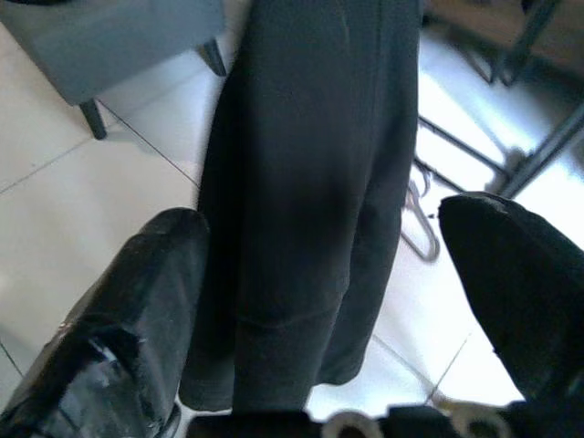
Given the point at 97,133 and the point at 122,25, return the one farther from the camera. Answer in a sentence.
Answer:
When the point at 97,133 and the point at 122,25 are compared by camera distance, the farther is the point at 97,133.
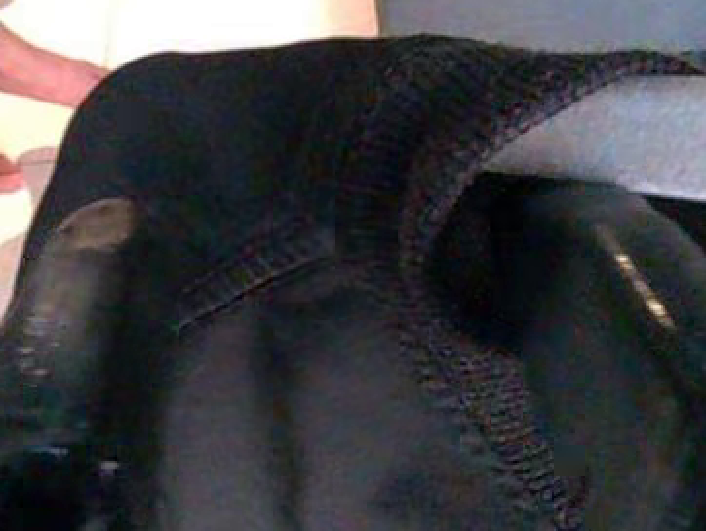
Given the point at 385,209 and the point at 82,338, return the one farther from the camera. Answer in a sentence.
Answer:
When the point at 385,209 and the point at 82,338 are compared by camera distance, the farther is the point at 385,209.
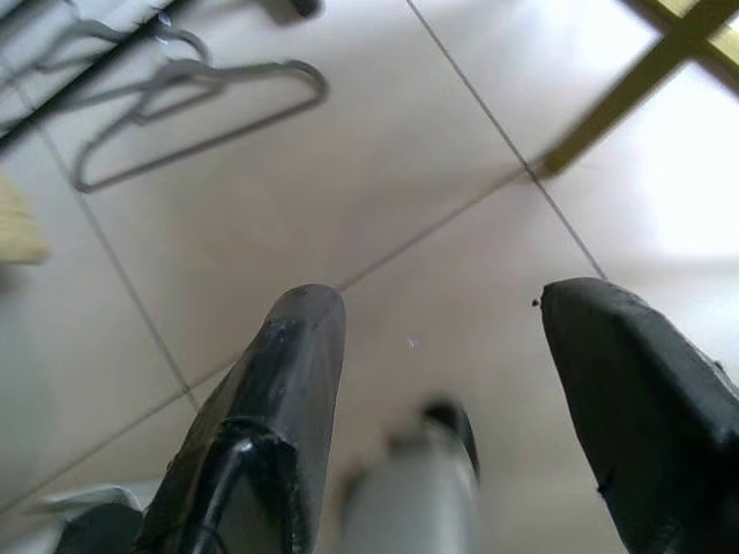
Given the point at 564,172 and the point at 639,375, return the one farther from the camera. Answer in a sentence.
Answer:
When the point at 564,172 and the point at 639,375 are compared by camera distance, the farther is the point at 564,172.
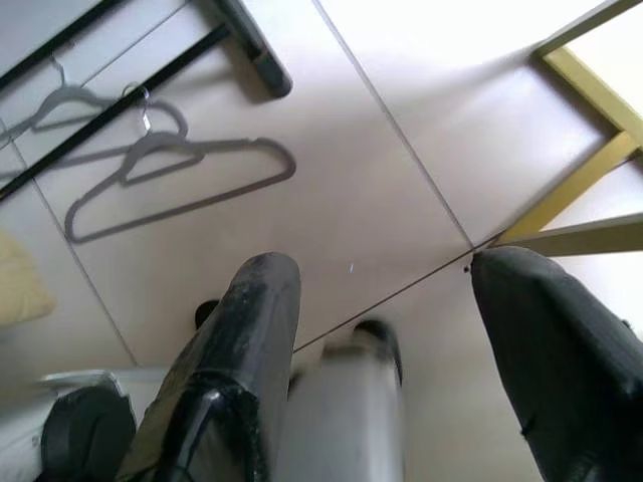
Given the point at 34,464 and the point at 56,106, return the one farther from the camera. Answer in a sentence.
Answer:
When the point at 34,464 and the point at 56,106 are compared by camera distance, the farther is the point at 56,106.
